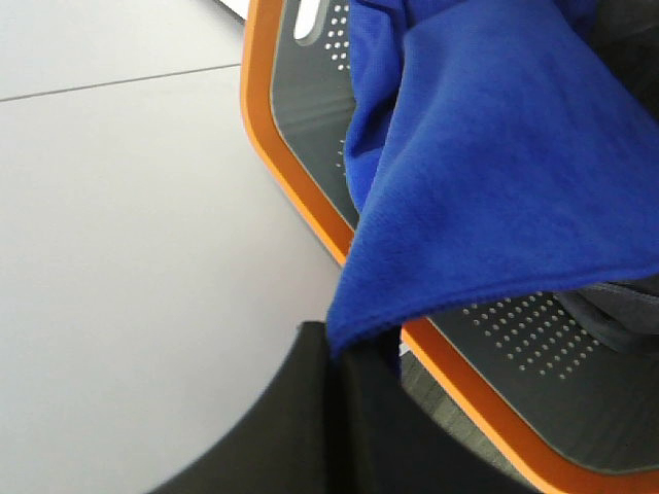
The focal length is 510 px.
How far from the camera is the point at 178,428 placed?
0.346 metres

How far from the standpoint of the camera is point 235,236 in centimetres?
44.7

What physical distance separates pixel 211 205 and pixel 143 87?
19.0cm

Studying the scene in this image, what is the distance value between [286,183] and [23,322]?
0.215 meters

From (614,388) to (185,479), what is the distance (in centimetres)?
36.8

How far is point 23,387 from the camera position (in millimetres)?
341

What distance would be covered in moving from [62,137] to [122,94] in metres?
0.089

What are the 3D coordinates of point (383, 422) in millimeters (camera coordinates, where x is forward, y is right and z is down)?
(76, 8, 30)

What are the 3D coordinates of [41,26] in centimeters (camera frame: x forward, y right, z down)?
(58.4, -32.6, -22.6)

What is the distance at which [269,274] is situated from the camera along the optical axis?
0.427 m

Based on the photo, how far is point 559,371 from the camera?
358mm

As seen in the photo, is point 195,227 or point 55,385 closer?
point 55,385

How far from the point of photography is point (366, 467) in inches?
2.53

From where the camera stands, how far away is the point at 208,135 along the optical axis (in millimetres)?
537

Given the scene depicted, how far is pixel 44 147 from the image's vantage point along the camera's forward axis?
1.562ft

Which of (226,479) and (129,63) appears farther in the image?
(129,63)

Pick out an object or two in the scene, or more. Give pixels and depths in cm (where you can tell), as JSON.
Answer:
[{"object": "orange-rimmed grey perforated panel", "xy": [310, 216], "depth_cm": 39.6}, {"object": "towel", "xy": [494, 154]}]

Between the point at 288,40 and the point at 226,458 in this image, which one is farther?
the point at 288,40
